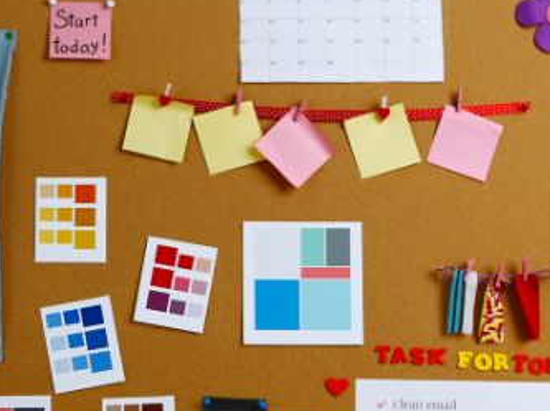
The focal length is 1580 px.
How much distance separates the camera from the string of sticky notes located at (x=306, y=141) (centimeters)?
About 175.6 cm.
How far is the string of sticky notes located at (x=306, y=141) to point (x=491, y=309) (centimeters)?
Approximately 27.6 cm.
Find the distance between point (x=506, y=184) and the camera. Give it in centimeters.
I'd estimate 175.9 cm.
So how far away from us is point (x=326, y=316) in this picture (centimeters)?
Close to 175.8 cm.
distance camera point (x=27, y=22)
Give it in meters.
Somewhere near 1.770 m.
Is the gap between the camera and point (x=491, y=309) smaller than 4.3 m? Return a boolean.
True
